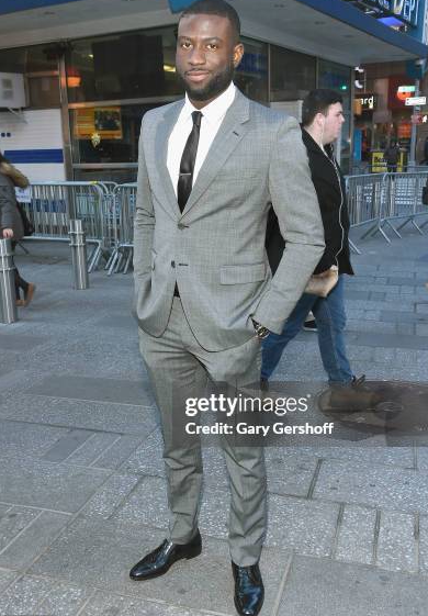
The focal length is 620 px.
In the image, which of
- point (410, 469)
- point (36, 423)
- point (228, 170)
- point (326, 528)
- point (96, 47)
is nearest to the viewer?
point (228, 170)

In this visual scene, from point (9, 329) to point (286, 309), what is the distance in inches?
186

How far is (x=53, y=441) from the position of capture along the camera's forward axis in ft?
12.5

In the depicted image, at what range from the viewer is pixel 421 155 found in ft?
109

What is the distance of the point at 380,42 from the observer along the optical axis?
43.0ft

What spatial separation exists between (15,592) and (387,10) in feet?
43.4

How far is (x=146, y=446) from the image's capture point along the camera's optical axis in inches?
145

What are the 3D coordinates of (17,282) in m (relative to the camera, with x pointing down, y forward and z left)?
(-0.28, 6.98, 2.21)

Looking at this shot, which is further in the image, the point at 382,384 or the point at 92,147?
the point at 92,147

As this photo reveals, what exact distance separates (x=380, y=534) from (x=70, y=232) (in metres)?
5.76

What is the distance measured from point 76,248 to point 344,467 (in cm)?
507

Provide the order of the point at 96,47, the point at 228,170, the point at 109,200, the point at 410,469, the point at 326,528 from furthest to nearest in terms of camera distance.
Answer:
1. the point at 96,47
2. the point at 109,200
3. the point at 410,469
4. the point at 326,528
5. the point at 228,170

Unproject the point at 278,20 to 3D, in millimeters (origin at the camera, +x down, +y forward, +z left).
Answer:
(-4930, 10617, -1101)

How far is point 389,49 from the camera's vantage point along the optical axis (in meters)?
14.6

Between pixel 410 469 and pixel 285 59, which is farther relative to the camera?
pixel 285 59

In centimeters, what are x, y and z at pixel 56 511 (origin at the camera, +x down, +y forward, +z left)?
(99, 305, 77)

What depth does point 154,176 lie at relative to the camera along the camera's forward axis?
224 centimetres

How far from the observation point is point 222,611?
2371 mm

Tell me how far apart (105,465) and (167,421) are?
1216 mm

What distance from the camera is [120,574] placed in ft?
8.47

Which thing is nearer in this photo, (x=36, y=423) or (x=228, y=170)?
(x=228, y=170)

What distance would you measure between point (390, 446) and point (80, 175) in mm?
9533

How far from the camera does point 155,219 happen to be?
240 cm
